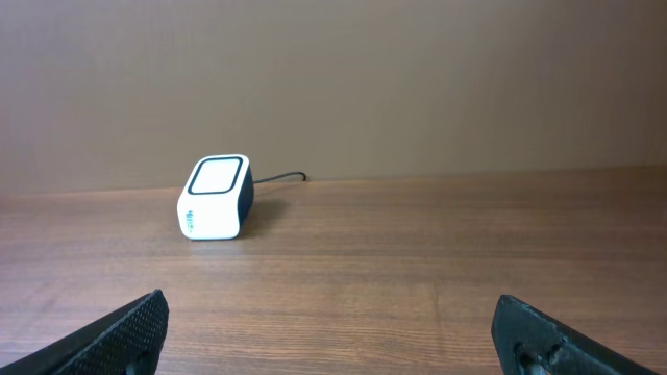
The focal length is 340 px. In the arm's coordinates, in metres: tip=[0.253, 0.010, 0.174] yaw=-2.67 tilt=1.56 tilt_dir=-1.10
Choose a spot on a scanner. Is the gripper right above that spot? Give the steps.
Scanner: at (217, 196)
Spot straight below the gripper: below the image
Error right in the image ≈ -0.170 m
Error up in the image ≈ 0.348 m
Image right, in the arm's axes = (cos(yaw), sin(yaw)) = (cos(-2.67), sin(-2.67)) = (-0.891, -0.454)
Image up, in the arm's axes = (-sin(yaw), cos(yaw)) = (0.454, -0.891)
Move = error right × image right + error up × image up = -0.170 × (-0.891, -0.454) + 0.348 × (0.454, -0.891) = (0.309, -0.233) m
New position = tip + move = (0.253, 0.010) + (0.309, -0.233) = (0.562, -0.223) m
Length of the move = √(0.309² + (-0.233)²) = 0.387 m
Lined up (within 0.02 m)? 0.387 ≥ 0.02, so no
